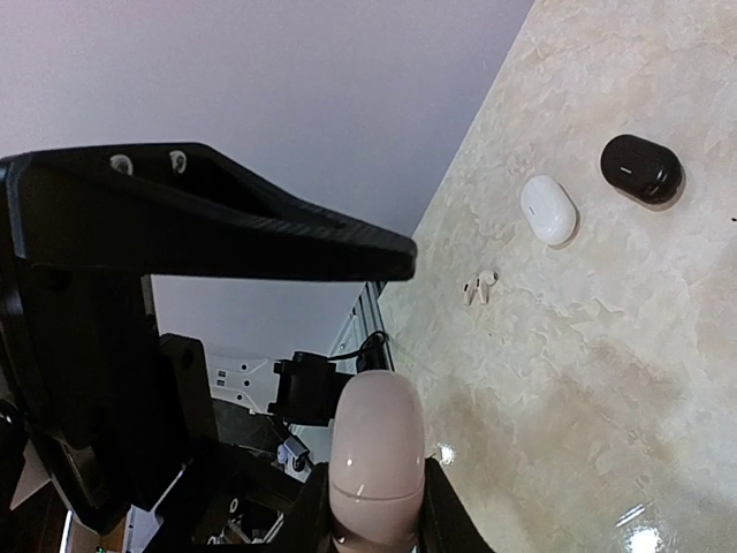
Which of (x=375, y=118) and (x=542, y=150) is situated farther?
(x=375, y=118)

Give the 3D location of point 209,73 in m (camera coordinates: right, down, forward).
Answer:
(-0.206, -0.257, 0.427)

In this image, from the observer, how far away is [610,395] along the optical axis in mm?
210

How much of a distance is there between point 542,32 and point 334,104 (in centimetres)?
27.6

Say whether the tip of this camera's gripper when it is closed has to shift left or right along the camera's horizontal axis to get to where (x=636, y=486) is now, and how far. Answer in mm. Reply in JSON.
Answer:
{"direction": "right", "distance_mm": 155}

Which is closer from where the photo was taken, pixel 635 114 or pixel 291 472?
pixel 635 114

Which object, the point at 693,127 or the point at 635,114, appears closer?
the point at 693,127

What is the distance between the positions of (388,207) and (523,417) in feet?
1.253

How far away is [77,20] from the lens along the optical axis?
337 mm

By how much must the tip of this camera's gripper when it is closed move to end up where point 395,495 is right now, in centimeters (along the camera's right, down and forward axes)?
(0.4, -1.1, -2.7)

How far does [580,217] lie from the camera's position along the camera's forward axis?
27.1 cm

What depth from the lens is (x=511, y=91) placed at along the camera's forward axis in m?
0.391

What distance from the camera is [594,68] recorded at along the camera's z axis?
273mm

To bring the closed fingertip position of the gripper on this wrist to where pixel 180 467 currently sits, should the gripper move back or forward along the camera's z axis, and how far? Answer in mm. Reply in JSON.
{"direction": "forward", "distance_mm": 34}

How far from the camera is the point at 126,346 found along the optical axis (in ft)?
0.325

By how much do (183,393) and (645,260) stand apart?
26.2 centimetres

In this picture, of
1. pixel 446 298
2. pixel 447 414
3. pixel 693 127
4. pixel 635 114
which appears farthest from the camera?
pixel 446 298

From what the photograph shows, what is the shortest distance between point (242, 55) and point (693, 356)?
533 millimetres

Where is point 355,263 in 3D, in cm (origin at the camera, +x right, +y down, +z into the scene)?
(-0.3, -0.2, 7.2)

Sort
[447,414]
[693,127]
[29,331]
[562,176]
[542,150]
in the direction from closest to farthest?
[29,331] → [693,127] → [562,176] → [542,150] → [447,414]

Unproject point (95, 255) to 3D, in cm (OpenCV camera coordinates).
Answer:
(-5.1, -0.4, 6.1)

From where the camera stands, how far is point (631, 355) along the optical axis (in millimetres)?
204

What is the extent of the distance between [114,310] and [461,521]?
0.100 metres

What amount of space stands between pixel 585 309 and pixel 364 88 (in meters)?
0.383

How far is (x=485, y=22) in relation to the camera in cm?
43.1

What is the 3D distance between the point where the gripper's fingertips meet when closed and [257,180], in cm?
8.3

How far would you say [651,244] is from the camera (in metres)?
0.207
